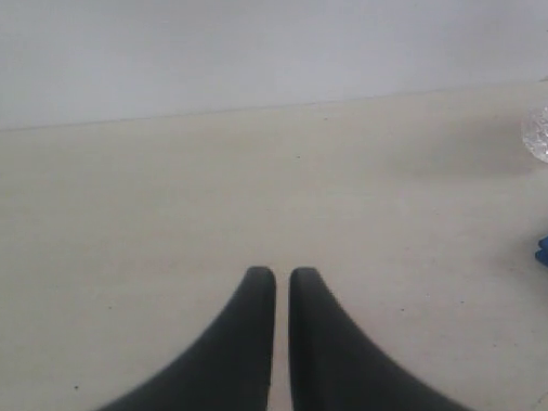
How far is pixel (296, 240) from me, looking through this camera?
(a) 286 millimeters
(b) 1167 millimeters
(c) 457 millimeters
(d) 730 millimeters
c
So is pixel (427, 145) further from the camera than 1400 millimeters, would you say?
(a) No
(b) Yes
a
As seen in the photo, which lies farther from the camera: pixel (537, 270) or pixel (443, 379)?
(a) pixel (443, 379)
(b) pixel (537, 270)
b
does pixel (145, 303) exceed 700 millimeters in distance from the camera
(a) Yes
(b) No
b
Compute the depth of pixel (501, 92) in camera coordinates.
(a) 161 millimeters
(b) 330 millimeters
(c) 675 millimeters
c
distance camera pixel (509, 152)
(a) 544 millimeters
(b) 258 millimeters
a
